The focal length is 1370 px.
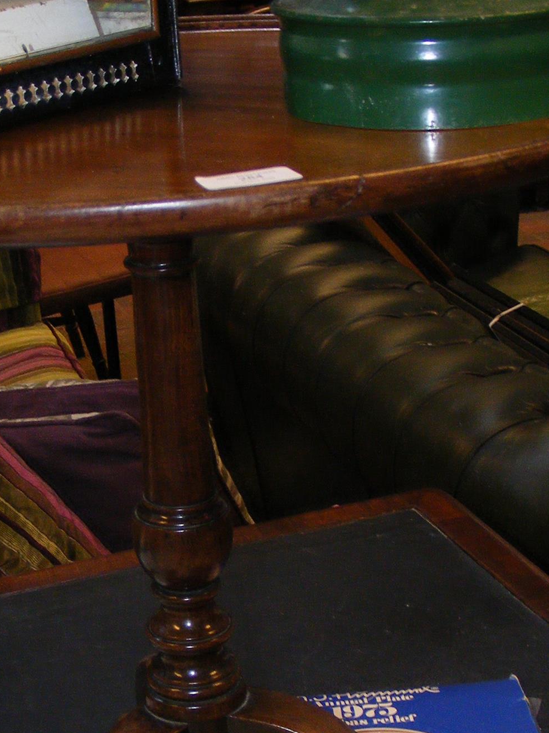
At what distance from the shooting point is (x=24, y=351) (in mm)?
2349

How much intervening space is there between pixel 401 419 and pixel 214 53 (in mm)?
626

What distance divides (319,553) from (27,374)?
1052 mm

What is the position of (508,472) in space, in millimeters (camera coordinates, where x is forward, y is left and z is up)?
(1326, -225, -102)

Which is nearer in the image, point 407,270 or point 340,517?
point 340,517

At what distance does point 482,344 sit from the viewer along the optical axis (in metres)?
1.56

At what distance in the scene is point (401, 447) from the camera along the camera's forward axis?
147cm

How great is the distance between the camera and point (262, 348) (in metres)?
1.84

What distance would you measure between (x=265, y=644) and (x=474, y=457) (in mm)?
338

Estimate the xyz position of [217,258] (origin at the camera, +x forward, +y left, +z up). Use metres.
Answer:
(2.10, 0.09, 0.16)

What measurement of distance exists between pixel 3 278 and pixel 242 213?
2060 mm

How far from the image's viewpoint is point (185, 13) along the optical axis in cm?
574

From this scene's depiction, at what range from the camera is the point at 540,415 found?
54.3 inches

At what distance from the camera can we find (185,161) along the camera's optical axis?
2.04 ft

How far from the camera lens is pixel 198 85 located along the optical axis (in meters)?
0.82

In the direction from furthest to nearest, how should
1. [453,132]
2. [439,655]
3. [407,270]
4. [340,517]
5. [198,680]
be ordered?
[407,270], [340,517], [439,655], [198,680], [453,132]

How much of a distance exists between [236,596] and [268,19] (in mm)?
512

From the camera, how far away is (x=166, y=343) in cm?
76

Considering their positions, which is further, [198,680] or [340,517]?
[340,517]

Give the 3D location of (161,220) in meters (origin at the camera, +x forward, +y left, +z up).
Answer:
(0.55, 0.05, 0.06)

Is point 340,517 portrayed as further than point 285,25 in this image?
Yes

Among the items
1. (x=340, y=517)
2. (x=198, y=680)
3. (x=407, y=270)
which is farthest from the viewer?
(x=407, y=270)

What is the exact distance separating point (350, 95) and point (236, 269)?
1342 millimetres
